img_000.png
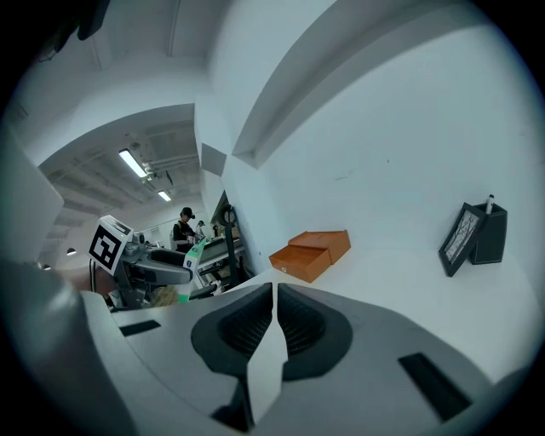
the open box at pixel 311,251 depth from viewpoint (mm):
576
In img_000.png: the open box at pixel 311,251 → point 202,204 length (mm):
5349
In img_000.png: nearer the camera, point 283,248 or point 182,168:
point 283,248
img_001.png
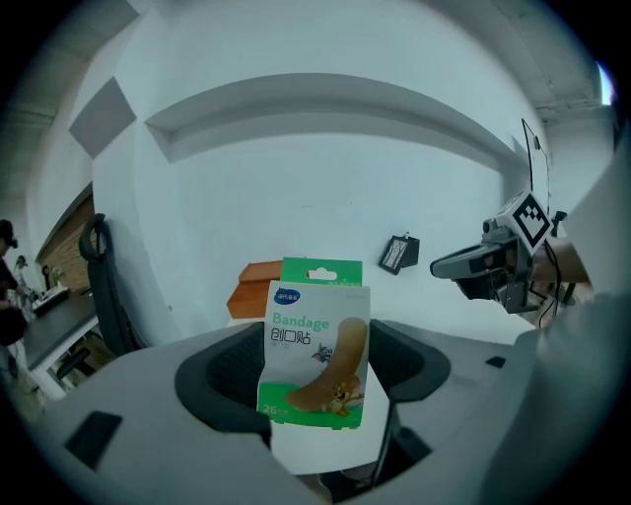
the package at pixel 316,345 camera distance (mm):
83
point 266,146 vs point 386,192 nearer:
point 266,146
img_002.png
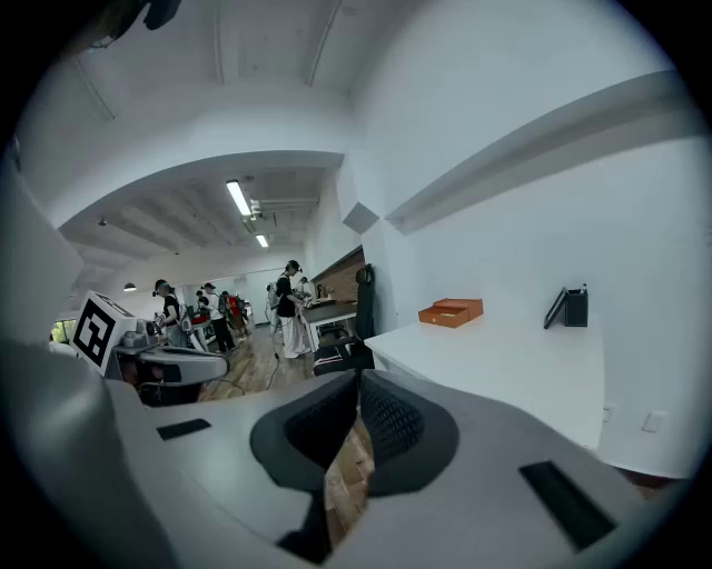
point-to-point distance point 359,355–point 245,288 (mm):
5469
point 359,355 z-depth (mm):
1358
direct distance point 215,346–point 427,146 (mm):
6313
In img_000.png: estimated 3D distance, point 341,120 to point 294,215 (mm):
575
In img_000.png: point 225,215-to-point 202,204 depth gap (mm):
3739
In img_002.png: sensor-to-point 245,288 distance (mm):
5195
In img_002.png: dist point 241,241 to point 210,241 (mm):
1225
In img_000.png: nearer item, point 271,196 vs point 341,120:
point 341,120
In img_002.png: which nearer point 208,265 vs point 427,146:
point 427,146
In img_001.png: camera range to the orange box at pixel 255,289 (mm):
529
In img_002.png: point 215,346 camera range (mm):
4059
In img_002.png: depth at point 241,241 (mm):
5120
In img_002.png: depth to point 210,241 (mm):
4779
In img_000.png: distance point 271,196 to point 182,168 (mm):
4049
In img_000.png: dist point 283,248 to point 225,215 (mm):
732
